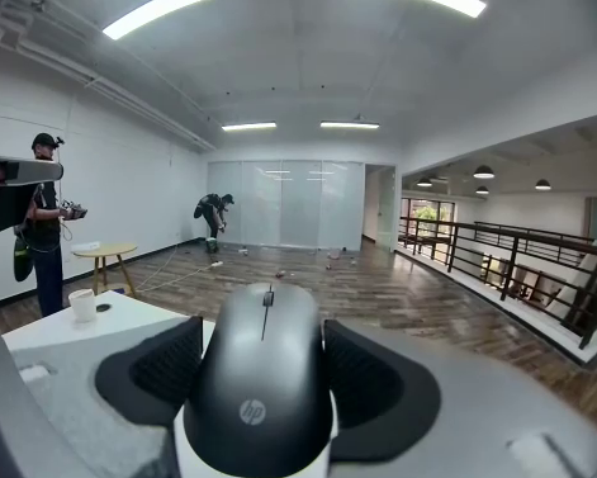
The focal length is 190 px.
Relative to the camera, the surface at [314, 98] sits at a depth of 335 cm.
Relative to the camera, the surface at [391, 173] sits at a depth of 473 cm.
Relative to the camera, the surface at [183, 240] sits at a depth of 397 cm.
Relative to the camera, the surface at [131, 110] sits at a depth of 205 cm.
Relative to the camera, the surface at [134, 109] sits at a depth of 189 cm.
